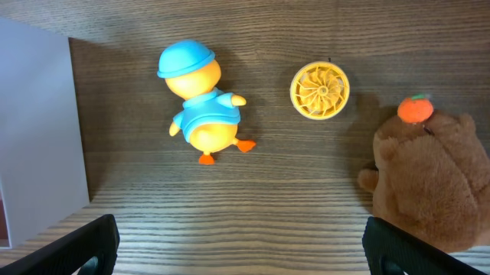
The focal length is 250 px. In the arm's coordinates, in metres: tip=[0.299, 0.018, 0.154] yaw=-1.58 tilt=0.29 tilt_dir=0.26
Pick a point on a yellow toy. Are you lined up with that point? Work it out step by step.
Yellow toy: at (208, 119)
Spot straight below the gripper: (256, 147)
Offset right in the picture ~ -0.039 m
Offset up in the picture ~ 0.032 m
Picture right, in the arm's axes = (cos(yaw), sin(yaw)) = (cos(-1.58), sin(-1.58)) = (-0.009, -1.000)
Picture up, in the arm's axes = (-sin(yaw), cos(yaw)) = (1.000, -0.009)
Move = offset right * picture right + offset up * picture up = -0.039 * (-0.009, -1.000) + 0.032 * (1.000, -0.009) = (0.032, 0.039) m
Target = tip + move = (0.299, 0.018) + (0.032, 0.039) = (0.331, 0.057) m
Length of the move = sqrt(0.032**2 + 0.039**2) = 0.050 m
Lined up (within 0.02 m)? 0.050 >= 0.02, so no
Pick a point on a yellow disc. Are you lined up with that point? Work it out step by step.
Yellow disc: at (320, 88)
Spot straight below the gripper: (256, 147)
Offset right in the picture ~ 0.056 m
Offset up in the picture ~ 0.059 m
Picture right, in the arm's axes = (cos(yaw), sin(yaw)) = (cos(-1.58), sin(-1.58)) = (-0.009, -1.000)
Picture up, in the arm's axes = (-sin(yaw), cos(yaw)) = (1.000, -0.009)
Move = offset right * picture right + offset up * picture up = 0.056 * (-0.009, -1.000) + 0.059 * (1.000, -0.009) = (0.058, -0.057) m
Target = tip + move = (0.299, 0.018) + (0.058, -0.057) = (0.357, -0.039) m
Length of the move = sqrt(0.058**2 + (-0.057)**2) = 0.081 m
Lined up (within 0.02 m)? 0.081 >= 0.02, so no
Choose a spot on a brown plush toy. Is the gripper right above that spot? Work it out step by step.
Brown plush toy: at (427, 183)
Spot straight below the gripper: (256, 147)
Offset right in the picture ~ 0.125 m
Offset up in the picture ~ -0.011 m
Picture right, in the arm's axes = (cos(yaw), sin(yaw)) = (cos(-1.58), sin(-1.58)) = (-0.009, -1.000)
Picture up, in the arm's axes = (-sin(yaw), cos(yaw)) = (1.000, -0.009)
Move = offset right * picture right + offset up * picture up = 0.125 * (-0.009, -1.000) + (-0.011) * (1.000, -0.009) = (-0.012, -0.125) m
Target = tip + move = (0.299, 0.018) + (-0.012, -0.125) = (0.287, -0.107) m
Length of the move = sqrt((-0.012)**2 + (-0.125)**2) = 0.126 m
Lined up (within 0.02 m)? 0.126 >= 0.02, so no
